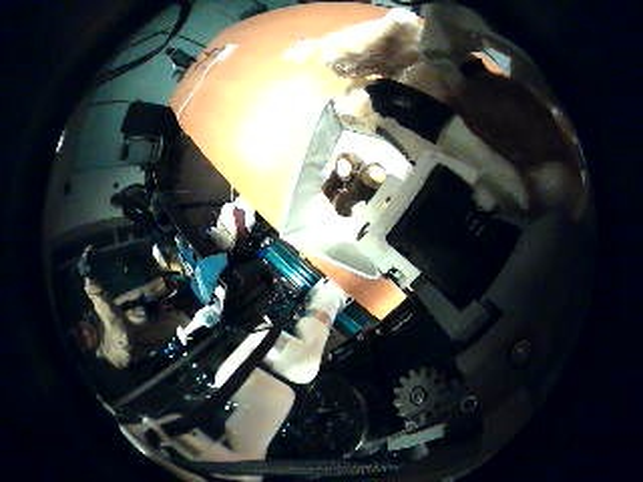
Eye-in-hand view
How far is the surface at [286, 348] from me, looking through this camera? 0.293 m from the camera.
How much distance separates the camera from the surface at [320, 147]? That's 0.328 m.
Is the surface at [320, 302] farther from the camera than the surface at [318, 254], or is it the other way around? The surface at [320, 302].
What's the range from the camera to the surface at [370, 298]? Somewhere near 0.463 m.
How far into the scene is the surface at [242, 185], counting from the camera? It's roughly 0.557 m from the lens.
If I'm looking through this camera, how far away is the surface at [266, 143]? The depth is 0.488 m.
